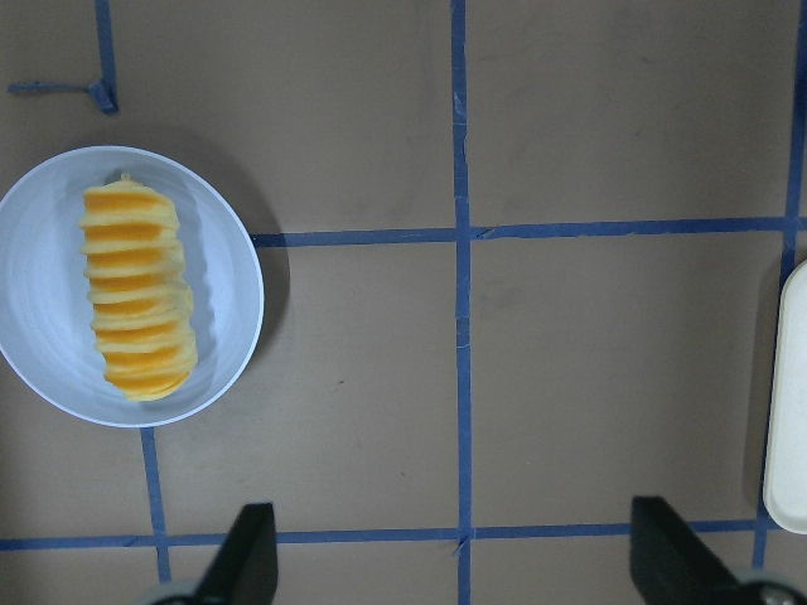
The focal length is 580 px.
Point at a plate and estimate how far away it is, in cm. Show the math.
Location: (46, 309)
Edges: (131, 148), (131, 426)
Apparent size = 426 - 148 = 278 px
Physical size ~ 20.2 cm
Depth = focal length * physical size / apparent size = 580 * 20.2 / 278 = 42.1 cm
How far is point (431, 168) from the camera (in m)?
0.418
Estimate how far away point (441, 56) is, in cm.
40.4
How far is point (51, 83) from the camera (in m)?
0.407
